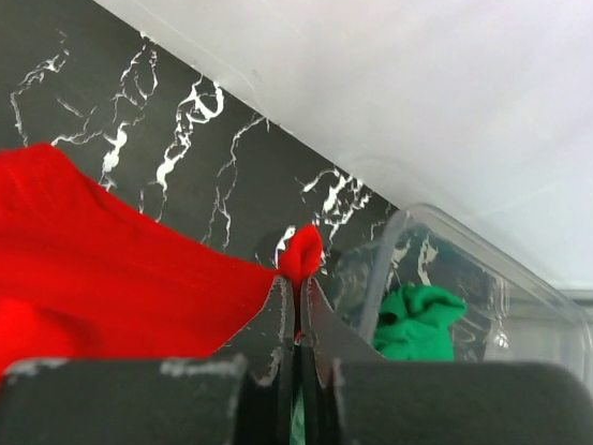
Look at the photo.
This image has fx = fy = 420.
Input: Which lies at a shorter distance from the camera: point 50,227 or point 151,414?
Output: point 151,414
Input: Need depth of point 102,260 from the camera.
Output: about 22.6cm
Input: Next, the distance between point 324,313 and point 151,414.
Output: about 7.8cm
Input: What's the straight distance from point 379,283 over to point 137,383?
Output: about 23.6cm
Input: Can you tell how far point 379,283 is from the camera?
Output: about 25.9cm
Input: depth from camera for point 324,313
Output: about 10.7cm
